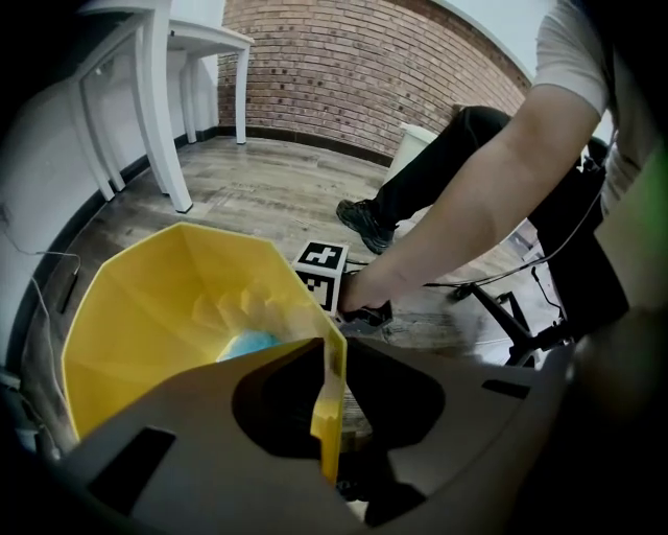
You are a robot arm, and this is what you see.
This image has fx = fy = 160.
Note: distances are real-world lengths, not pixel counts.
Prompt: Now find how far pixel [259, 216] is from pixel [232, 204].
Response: 0.15 m

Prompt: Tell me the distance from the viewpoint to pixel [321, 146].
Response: 1.14 m

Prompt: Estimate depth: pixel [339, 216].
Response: 0.62 m

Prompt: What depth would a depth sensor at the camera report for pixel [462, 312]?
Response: 0.51 m

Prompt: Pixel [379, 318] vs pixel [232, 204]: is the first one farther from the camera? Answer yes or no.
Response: no

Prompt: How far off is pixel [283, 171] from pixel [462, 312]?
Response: 1.09 m

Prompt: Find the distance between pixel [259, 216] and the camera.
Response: 0.53 m

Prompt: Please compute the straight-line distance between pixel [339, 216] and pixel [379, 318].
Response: 0.48 m

